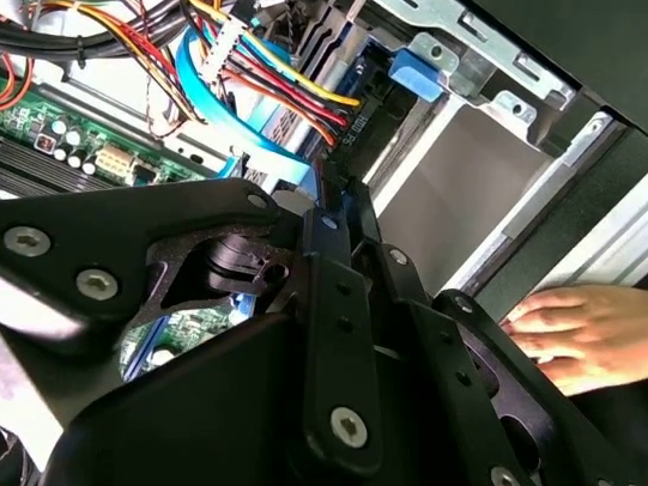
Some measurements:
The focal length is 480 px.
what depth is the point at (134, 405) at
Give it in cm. I'd estimate 6.1 cm.
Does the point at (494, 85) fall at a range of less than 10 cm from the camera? No
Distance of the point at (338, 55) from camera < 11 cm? No
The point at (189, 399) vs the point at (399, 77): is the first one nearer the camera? Yes
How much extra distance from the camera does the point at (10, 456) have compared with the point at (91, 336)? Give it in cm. About 25.9 cm.
